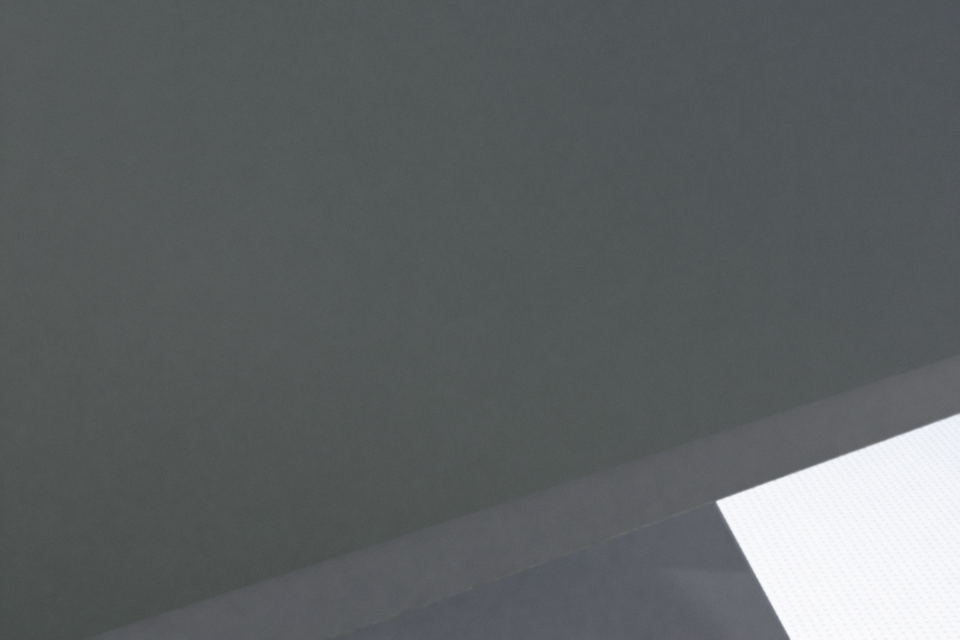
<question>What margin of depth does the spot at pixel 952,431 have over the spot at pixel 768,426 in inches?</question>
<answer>About 80.8 inches further away.</answer>
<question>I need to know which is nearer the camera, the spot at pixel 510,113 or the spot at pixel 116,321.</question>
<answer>The spot at pixel 116,321 sits closer.</answer>
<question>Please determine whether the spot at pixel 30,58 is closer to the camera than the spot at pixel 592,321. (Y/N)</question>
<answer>Y.</answer>
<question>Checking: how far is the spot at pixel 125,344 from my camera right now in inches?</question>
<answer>Roughly 7.7 inches from the viewpoint.</answer>
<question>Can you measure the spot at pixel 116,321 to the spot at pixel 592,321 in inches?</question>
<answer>Approximately 2.8 inches.</answer>
